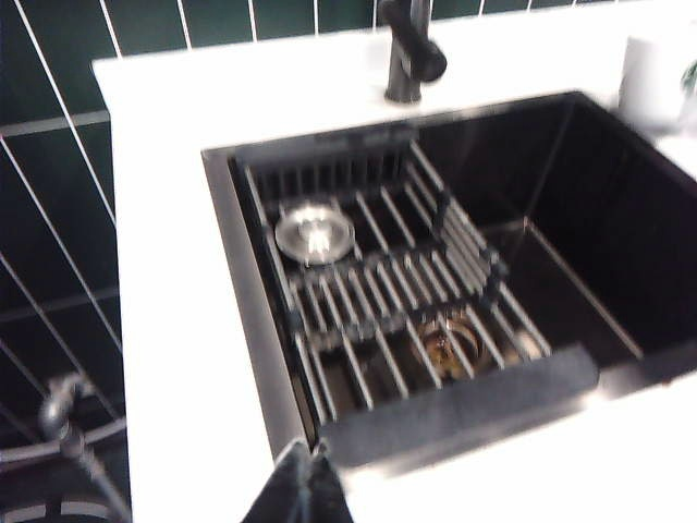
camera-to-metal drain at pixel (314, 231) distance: 54 centimeters
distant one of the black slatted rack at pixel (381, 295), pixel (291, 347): the black slatted rack at pixel (381, 295)
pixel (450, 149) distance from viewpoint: 63 centimeters
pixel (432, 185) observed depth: 55 centimeters
